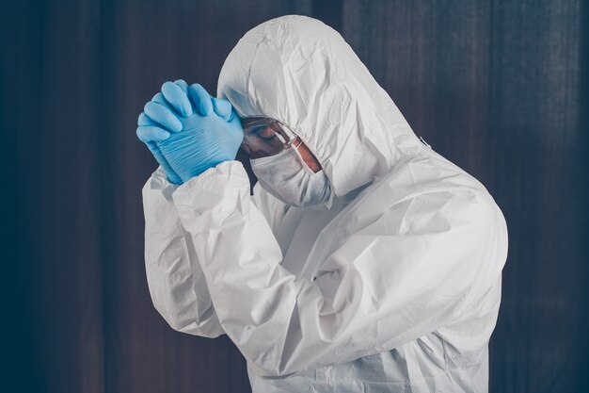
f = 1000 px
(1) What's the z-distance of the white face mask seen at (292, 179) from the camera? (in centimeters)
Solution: The camera is 146.6 centimeters from the white face mask seen at (292, 179).
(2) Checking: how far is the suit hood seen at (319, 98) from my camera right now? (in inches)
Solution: It's roughly 55.8 inches from the lens.
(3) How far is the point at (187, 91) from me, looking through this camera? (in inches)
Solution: I'd estimate 54.3 inches.
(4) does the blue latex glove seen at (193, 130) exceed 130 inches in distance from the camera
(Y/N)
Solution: N
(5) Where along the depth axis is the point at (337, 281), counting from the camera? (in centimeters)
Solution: The depth is 131.4 centimeters.
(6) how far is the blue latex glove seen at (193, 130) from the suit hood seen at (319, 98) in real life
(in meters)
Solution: Close to 0.188 meters.
